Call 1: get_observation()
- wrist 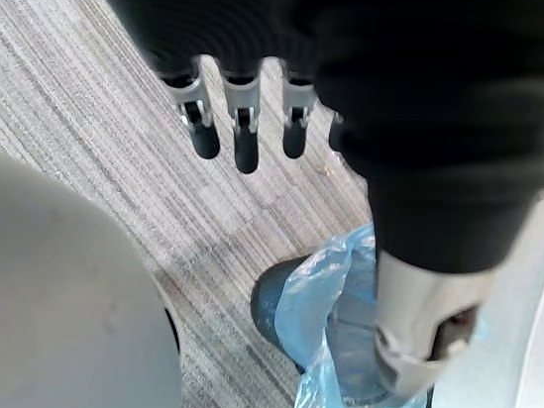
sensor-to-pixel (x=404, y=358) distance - 3 in.
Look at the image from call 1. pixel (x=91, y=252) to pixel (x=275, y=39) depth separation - 2 in.
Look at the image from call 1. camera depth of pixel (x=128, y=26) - 3 in.
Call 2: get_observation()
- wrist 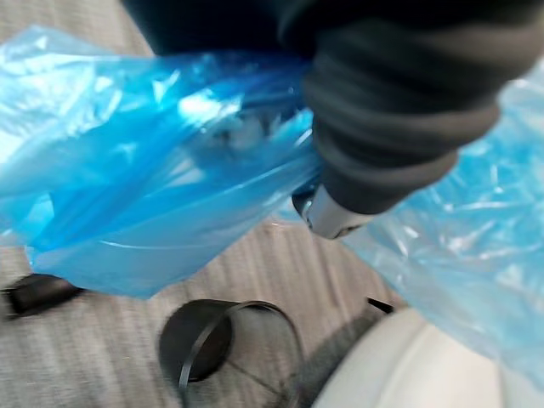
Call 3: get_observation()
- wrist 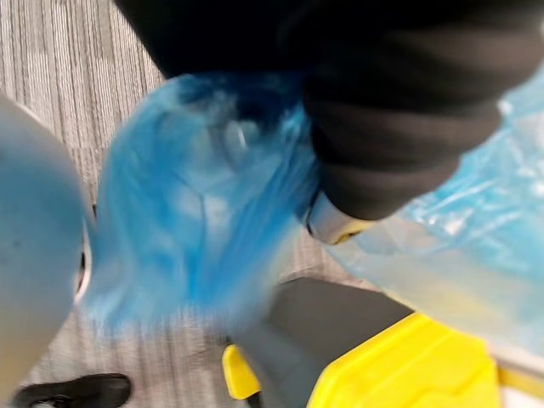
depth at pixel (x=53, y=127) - 19 in.
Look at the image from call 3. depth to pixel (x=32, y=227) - 3 in.
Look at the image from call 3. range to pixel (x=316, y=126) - 3 in.
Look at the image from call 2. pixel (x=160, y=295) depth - 22 in.
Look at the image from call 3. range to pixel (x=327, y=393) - 10 in.
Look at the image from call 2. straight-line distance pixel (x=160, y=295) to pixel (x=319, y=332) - 21 in.
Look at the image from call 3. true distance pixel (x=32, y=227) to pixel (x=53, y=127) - 23 in.
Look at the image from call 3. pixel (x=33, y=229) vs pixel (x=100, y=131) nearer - Pixel (x=33, y=229).
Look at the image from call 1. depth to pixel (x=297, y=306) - 12 in.
